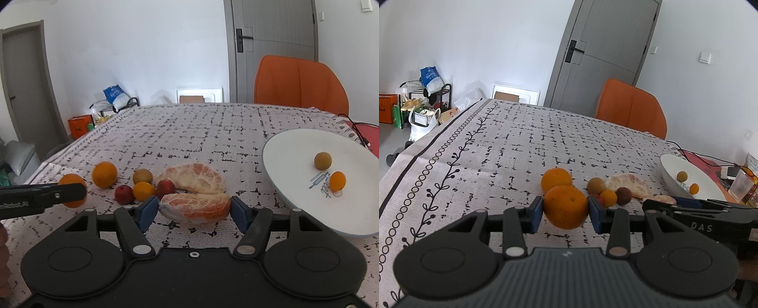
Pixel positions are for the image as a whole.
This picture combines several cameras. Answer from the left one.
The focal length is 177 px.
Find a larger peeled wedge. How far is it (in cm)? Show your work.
Location: (193, 177)
Endpoints: (158, 175), (224, 180)
Span in the image = √((224 - 158)² + (180 - 175)²) = 66 px
Real span ≈ 8.4 cm
Distance = focal length · real span / span in the image = 177 · 8.4 / 66 = 22.5 cm
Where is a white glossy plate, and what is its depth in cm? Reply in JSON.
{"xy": [284, 156], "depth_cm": 21.9}
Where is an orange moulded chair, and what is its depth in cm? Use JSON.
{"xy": [301, 83], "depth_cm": 63.3}
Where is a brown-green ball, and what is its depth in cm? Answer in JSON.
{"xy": [322, 161], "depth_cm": 19.9}
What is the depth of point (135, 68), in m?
1.676
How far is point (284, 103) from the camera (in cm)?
64.3
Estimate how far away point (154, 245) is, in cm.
15.1
